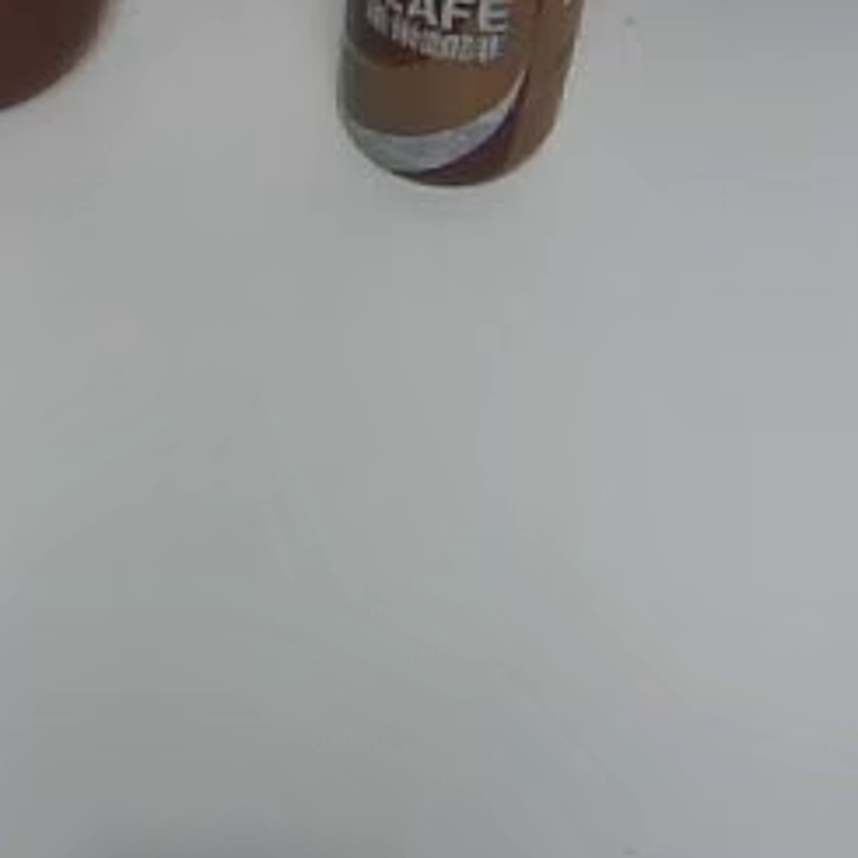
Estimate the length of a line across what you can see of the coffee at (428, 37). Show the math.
Real size ≈ 5.6 cm
Endpoints: (340, 31), (574, 49)
Size in pixels = sqrt((574 - 340)^2 + (49 - 31)^2) = 235 px
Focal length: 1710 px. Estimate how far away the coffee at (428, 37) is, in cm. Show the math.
Distance = focal length * real size / size in pixels = 1710 * 5.6 / 235 = 40.7 cm
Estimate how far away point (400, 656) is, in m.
0.374
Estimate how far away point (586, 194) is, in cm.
43.1
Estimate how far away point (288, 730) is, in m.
0.367
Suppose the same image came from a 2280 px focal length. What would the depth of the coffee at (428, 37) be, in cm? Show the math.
Distance = focal length * real size / size in pixels = 2280 * 5.6 / 235 = 54.3 cm
